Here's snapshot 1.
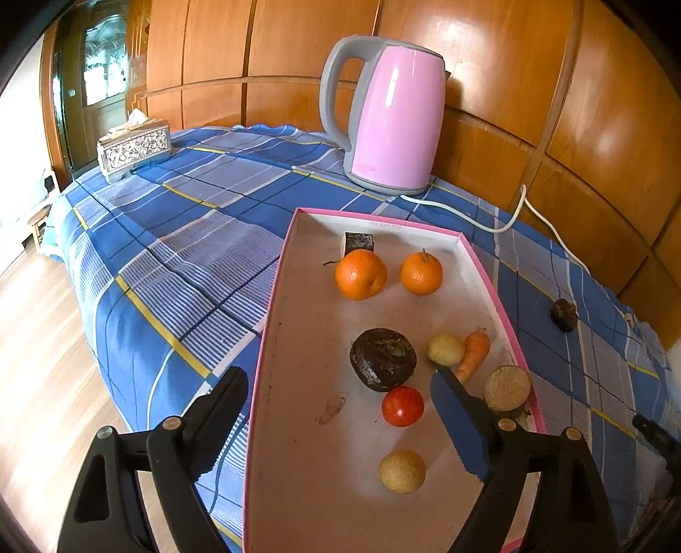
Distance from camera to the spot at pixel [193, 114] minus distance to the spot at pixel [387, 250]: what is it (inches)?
roughly 15.9 inches

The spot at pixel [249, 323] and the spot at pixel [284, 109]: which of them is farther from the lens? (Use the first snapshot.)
the spot at pixel [284, 109]

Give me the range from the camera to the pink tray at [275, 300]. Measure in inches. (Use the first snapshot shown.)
roughly 7.1 inches

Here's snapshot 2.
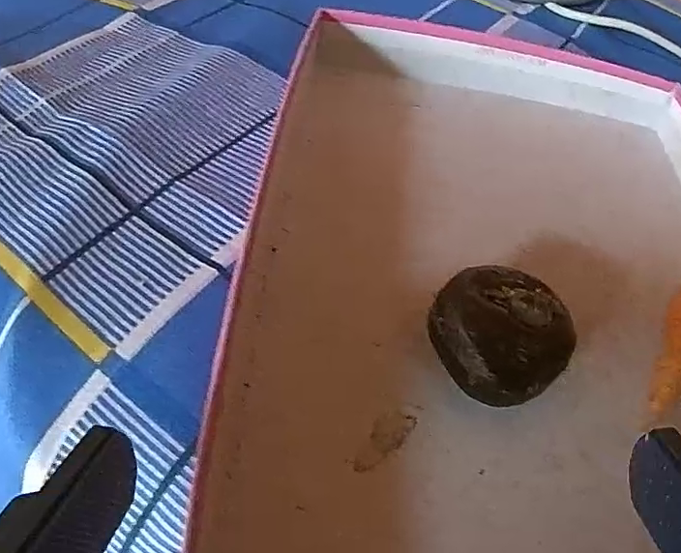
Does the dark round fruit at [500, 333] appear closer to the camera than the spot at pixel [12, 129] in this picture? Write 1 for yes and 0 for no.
1

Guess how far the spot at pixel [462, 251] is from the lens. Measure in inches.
roughly 8.1 inches

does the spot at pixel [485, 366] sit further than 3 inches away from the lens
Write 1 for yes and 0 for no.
1

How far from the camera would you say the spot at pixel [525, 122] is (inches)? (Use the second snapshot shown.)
roughly 10.2 inches

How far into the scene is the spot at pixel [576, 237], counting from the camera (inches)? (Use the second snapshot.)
roughly 8.6 inches

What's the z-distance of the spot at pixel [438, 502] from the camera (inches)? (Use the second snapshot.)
roughly 5.9 inches

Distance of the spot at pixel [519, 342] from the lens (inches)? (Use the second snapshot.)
roughly 6.2 inches

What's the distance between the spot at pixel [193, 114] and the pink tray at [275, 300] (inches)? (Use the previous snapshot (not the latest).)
roughly 37.8 inches

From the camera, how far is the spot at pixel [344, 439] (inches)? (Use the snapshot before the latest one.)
roughly 5.6 inches

